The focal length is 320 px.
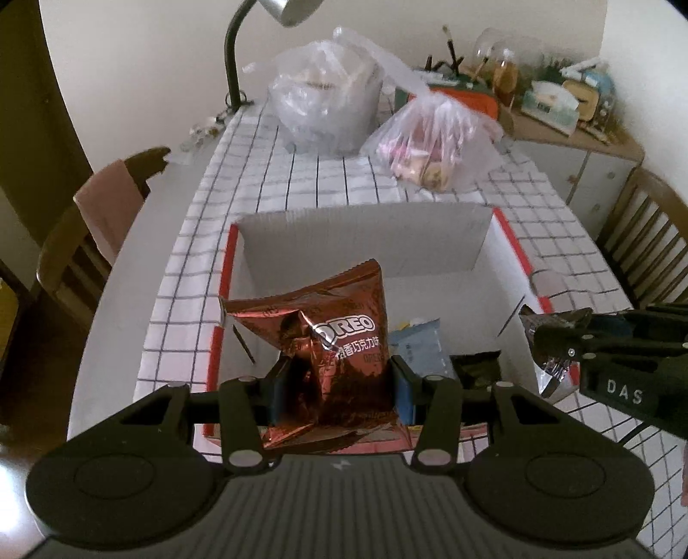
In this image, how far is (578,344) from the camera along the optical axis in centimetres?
12.8

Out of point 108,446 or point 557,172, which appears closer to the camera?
point 108,446

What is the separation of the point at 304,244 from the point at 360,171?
0.255m

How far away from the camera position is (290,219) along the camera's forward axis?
1.019ft

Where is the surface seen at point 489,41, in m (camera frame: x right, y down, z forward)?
(0.409, -0.675, 0.622)

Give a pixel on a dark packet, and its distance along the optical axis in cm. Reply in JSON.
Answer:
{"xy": [477, 370], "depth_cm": 28.2}

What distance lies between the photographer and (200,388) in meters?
0.306

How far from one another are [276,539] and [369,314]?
0.359ft

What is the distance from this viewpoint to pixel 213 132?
667 millimetres

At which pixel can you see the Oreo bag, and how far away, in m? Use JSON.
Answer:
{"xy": [340, 340], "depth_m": 0.130}

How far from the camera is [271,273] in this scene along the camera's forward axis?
1.185 ft

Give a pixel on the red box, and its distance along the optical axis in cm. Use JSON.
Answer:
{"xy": [516, 245], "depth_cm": 27.9}

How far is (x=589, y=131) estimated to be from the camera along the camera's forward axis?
0.684 meters

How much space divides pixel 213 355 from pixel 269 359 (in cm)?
11.5

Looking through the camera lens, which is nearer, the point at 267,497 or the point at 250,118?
the point at 267,497

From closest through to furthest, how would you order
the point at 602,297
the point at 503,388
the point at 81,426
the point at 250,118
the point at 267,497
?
the point at 267,497 → the point at 503,388 → the point at 81,426 → the point at 602,297 → the point at 250,118

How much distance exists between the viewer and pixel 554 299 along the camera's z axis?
0.355 meters

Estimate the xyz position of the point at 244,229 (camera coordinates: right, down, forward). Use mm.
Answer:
(-97, -57, 310)

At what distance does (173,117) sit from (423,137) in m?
0.773

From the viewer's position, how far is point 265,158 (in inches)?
22.88
